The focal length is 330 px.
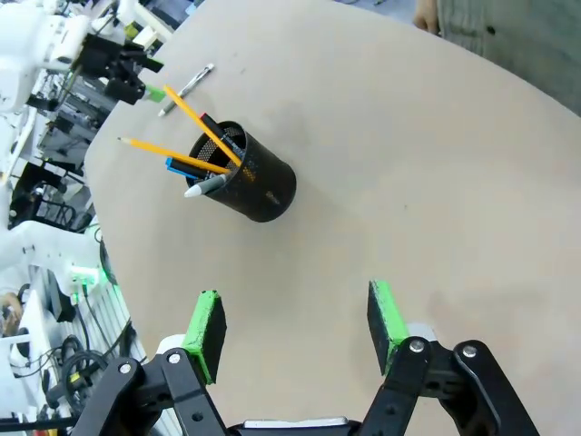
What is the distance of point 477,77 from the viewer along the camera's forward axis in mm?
302

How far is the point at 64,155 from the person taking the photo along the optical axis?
2.381 meters

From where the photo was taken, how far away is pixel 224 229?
41.6 centimetres

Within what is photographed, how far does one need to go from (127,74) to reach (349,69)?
0.333 m

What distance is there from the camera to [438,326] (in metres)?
0.265

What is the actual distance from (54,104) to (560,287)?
0.662 m

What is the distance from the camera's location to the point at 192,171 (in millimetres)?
334

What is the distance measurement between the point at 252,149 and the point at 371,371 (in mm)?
241

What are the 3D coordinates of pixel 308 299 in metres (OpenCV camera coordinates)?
(0.017, 0.076, 0.334)

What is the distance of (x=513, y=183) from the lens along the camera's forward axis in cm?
26.1

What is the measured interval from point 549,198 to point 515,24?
0.798ft

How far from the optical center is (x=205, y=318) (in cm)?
12.8

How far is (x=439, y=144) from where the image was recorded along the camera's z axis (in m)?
0.307

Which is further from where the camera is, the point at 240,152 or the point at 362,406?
the point at 240,152

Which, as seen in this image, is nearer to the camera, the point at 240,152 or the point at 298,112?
the point at 240,152

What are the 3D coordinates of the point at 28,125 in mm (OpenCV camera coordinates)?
(-1821, -689, 1679)

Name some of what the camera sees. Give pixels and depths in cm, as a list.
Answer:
- holder (255,182): 32.3 cm

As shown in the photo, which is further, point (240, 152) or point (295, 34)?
point (295, 34)
